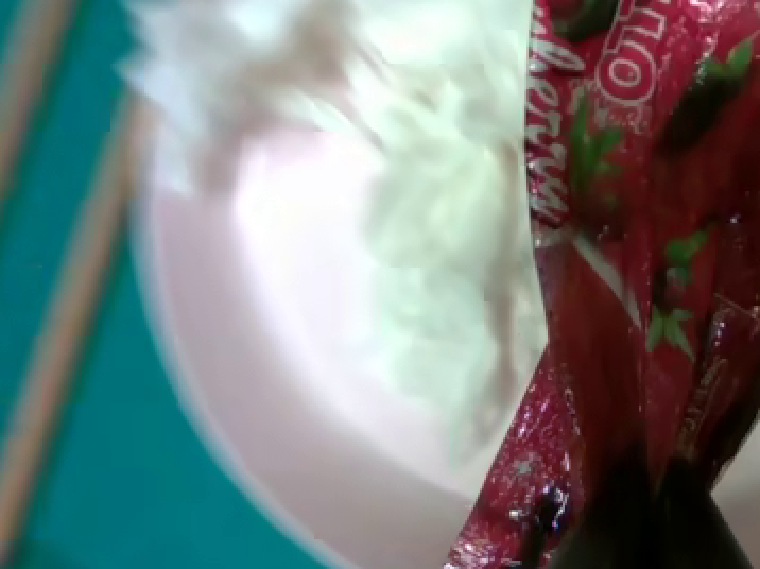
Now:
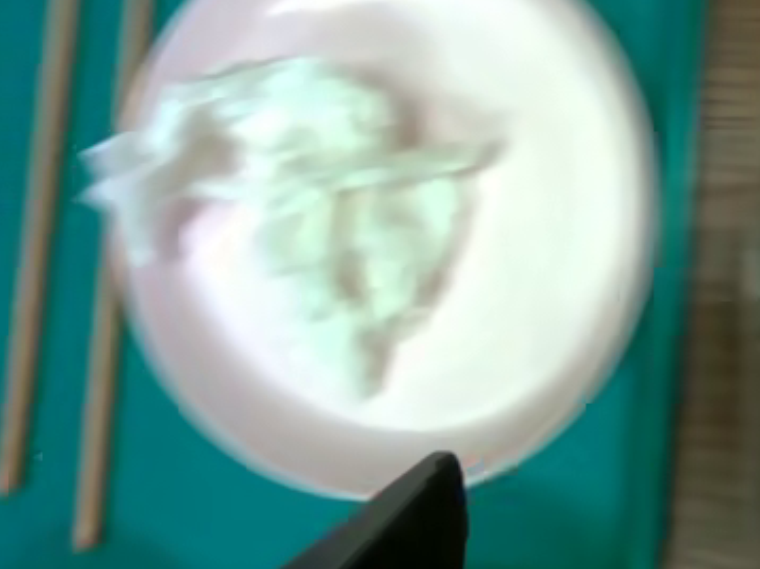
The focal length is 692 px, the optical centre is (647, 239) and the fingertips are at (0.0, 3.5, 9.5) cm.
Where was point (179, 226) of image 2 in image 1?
[233, 148]
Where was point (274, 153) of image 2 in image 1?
[429, 82]
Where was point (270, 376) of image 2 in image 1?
[321, 397]
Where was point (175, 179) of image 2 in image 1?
[255, 81]
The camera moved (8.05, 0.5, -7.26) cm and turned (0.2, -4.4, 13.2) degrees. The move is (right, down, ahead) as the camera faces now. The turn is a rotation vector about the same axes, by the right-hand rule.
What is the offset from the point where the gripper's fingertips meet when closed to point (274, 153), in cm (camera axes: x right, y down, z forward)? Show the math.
Match in image 1: (429, 82)
Lens distortion: small
With the camera's turn undone = (429, 82) rotated by (-0.2, 4.4, -13.2) degrees = (457, 135)
Disparity in x = 457 - 274 = 183 px
Pixels from centre = 457 - 647 = -190 px
Depth = (focal length * move right - pixels from centre * move ahead) / disparity = (692 * 8.05 - (-190) * (-7.26)) / 183 = (5570.6 - 1379.4) / 183 = 4191.2 / 183 = 22.9 cm
Right of the camera ~ -12.5 cm
Down from the camera ~ -2.8 cm
From the fingertips = (right, down, depth) - fingertips = (-12.5, -2.8, 22.9) - (0.0, 3.5, 9.5) = (-12.5, -6.3, 13.4) cm
Would the fingertips close on that exact spot? no
